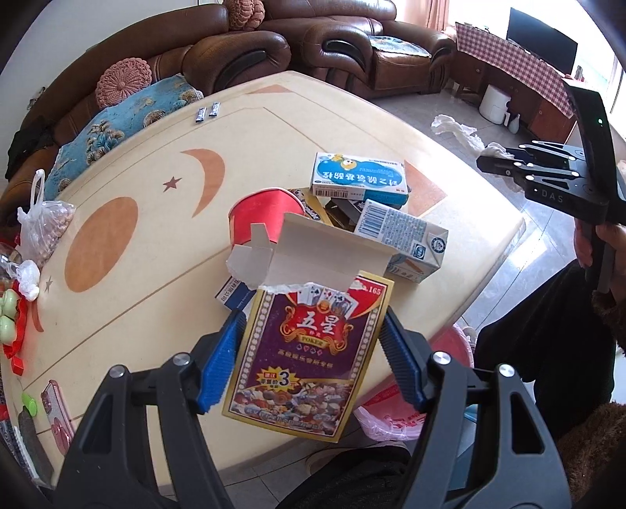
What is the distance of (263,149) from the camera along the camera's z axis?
0.378 m

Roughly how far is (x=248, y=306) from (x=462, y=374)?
18.9 centimetres

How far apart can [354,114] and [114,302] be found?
541 mm

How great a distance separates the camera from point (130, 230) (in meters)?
0.302

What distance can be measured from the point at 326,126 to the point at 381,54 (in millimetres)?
1210

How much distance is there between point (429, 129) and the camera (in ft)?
4.076

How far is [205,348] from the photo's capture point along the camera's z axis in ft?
0.271

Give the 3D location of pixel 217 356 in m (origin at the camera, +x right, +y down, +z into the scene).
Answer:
(-0.036, 0.039, 0.079)

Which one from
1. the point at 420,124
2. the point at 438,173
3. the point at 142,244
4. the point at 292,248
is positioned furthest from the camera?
the point at 420,124

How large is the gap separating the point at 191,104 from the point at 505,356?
995mm

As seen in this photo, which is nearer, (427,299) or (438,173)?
(427,299)

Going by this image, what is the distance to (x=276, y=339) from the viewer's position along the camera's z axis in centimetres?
9.8

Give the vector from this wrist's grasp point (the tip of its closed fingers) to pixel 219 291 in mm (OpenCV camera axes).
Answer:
(-93, 4, 94)

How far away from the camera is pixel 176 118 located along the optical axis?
499mm

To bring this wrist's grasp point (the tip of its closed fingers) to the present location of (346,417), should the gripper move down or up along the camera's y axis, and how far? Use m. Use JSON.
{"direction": "down", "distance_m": 0.041}

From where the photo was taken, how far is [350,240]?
0.108m

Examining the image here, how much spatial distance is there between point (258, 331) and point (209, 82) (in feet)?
3.730

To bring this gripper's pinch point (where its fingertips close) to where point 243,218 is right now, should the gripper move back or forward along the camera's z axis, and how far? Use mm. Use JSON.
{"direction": "forward", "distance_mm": 93}

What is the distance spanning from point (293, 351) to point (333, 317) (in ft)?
0.075

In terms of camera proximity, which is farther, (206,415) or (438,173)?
(438,173)

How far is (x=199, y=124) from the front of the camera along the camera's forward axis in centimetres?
45.5

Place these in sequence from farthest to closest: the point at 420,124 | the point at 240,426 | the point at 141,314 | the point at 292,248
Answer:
the point at 420,124, the point at 141,314, the point at 240,426, the point at 292,248

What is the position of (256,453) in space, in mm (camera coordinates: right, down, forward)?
(-53, 187, 161)

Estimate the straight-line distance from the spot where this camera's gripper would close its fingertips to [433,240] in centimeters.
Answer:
13.0

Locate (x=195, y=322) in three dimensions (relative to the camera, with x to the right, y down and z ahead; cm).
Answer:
(-12.6, 7.5, 23.0)

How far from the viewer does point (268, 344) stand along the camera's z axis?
9.7 centimetres

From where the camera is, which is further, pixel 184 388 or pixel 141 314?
pixel 141 314
